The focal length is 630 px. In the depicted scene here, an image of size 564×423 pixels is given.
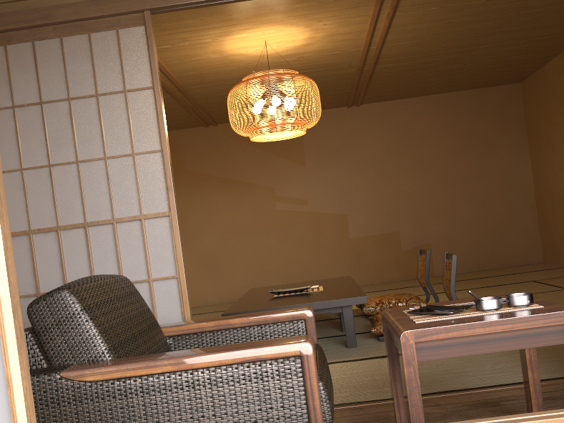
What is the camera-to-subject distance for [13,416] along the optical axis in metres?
1.27

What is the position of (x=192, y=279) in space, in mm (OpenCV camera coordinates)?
(-1255, 961, 8900)

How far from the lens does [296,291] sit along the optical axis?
16.8 ft

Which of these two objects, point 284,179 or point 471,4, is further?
point 284,179

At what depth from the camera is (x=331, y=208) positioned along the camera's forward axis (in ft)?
29.0

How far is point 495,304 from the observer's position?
1980mm

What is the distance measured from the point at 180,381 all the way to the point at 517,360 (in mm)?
2243

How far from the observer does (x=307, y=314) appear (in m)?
2.48

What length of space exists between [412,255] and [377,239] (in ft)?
1.72

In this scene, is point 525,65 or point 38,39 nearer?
point 38,39

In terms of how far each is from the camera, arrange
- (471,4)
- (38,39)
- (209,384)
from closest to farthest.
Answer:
1. (209,384)
2. (38,39)
3. (471,4)

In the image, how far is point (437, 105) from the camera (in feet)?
28.9

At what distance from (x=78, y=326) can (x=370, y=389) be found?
5.69ft

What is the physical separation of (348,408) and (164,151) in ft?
4.78

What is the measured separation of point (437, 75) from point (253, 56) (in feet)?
9.04

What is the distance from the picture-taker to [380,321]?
14.6 ft

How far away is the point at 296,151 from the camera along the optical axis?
8.89 m

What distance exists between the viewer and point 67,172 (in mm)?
3279

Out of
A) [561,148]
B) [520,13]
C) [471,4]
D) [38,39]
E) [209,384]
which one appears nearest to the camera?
[209,384]

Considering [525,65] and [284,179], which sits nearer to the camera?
[525,65]

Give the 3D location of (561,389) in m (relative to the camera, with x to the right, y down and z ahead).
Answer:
(1.22, 0.78, 2.71)

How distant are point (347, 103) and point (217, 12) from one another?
4.21 meters

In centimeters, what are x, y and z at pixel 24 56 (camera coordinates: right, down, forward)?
(-148, -89, 372)
